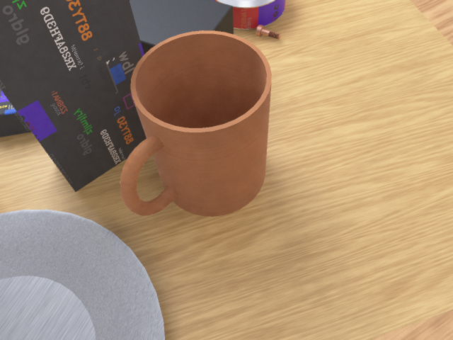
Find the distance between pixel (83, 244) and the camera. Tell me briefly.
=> Roughly 292 millimetres.
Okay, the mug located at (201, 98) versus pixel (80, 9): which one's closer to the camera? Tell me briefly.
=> Pixel (80, 9), it seems.
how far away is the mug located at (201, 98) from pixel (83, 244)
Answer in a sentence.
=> It's about 142 millimetres.
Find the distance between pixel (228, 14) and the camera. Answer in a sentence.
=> The camera is 353 millimetres from pixel (228, 14).
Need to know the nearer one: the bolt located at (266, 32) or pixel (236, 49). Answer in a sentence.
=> Pixel (236, 49) sits closer.
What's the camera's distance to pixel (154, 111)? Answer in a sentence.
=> The camera is 295 millimetres from pixel (154, 111).
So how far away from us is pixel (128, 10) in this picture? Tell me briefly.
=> Maybe 254 millimetres.
